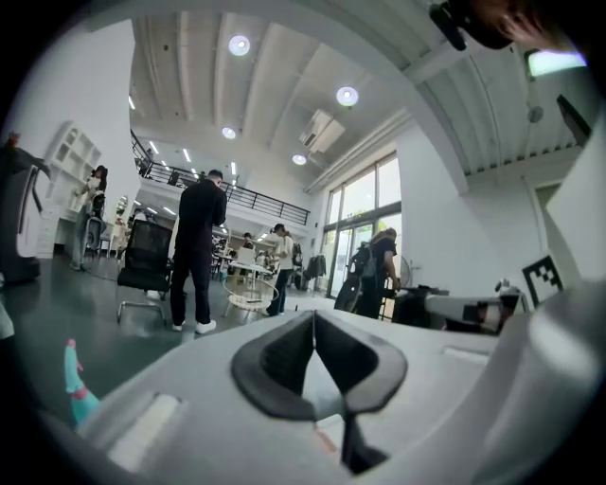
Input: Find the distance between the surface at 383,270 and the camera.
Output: Looks like 55.3 in.
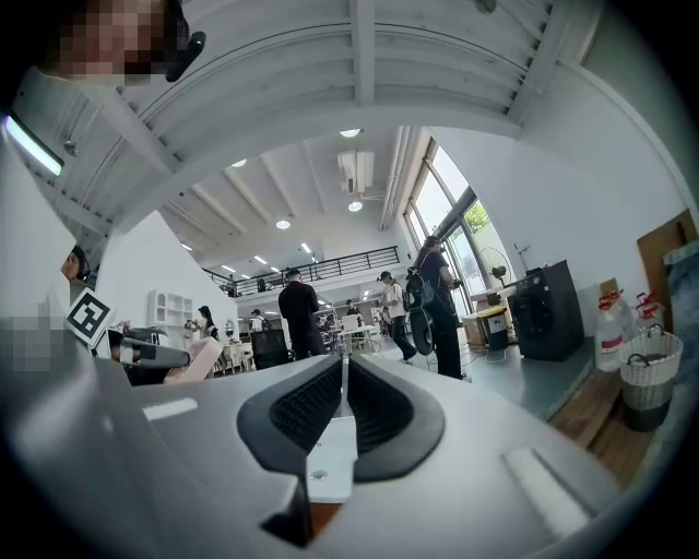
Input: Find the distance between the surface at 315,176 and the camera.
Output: Looks like 201.2 in.
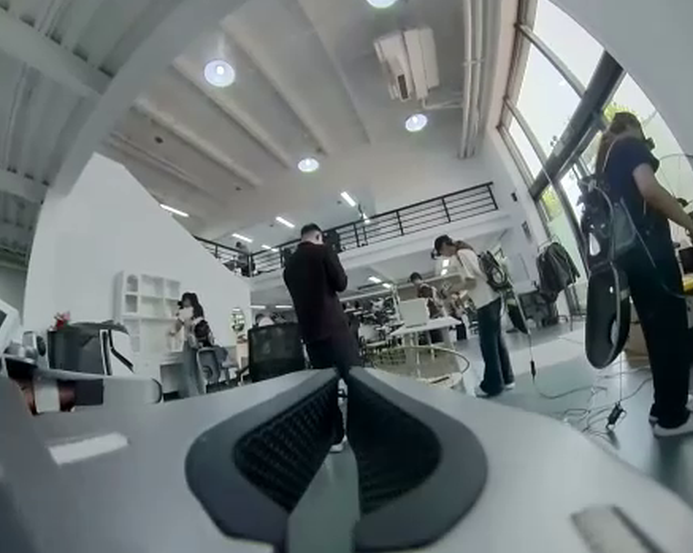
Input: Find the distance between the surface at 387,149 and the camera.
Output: Looks like 244.4 in.
